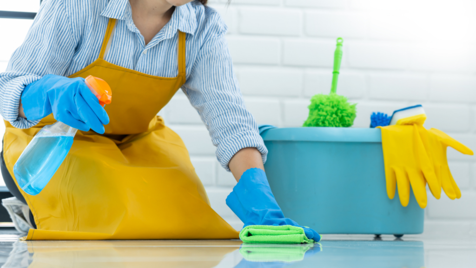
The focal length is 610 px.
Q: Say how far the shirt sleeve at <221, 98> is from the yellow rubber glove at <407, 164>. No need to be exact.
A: 0.5 m
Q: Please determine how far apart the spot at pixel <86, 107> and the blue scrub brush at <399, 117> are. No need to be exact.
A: 0.9 m
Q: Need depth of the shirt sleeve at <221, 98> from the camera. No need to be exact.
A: 1.5 m
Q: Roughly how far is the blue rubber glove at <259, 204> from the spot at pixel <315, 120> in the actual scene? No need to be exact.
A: 0.5 m
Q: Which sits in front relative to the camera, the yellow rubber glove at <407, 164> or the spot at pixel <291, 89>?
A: The yellow rubber glove at <407, 164>
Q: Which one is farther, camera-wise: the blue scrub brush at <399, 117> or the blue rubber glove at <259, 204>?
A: The blue scrub brush
